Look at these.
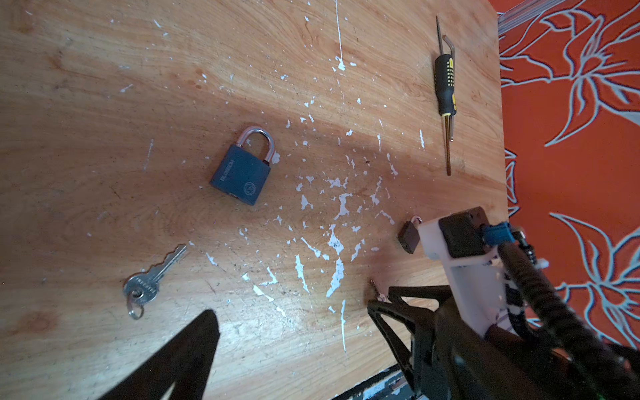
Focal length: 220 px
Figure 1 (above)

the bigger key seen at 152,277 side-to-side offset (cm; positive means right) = -11.8
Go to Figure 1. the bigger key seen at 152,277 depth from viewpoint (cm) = 15.5
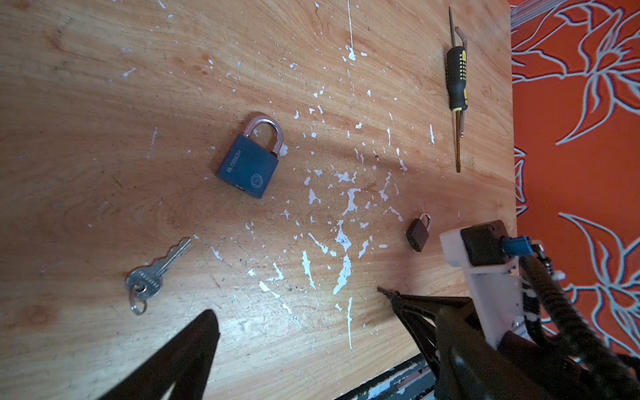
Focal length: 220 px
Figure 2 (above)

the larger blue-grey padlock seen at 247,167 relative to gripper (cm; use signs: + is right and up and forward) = -5.8, 2.6, 10.2
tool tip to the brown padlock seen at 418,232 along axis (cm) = 18.4
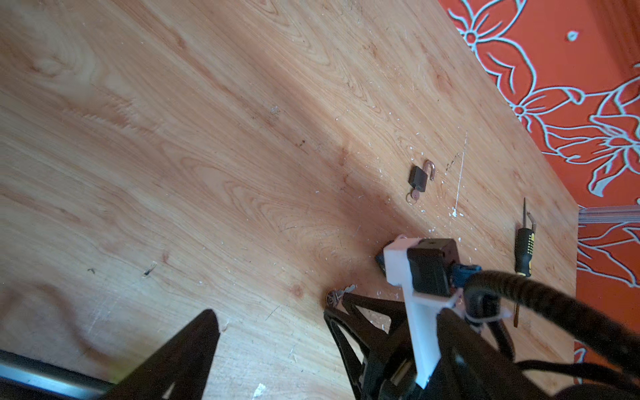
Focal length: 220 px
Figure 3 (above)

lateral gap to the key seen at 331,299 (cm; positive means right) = 1.0
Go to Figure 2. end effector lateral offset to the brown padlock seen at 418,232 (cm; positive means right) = 12.8
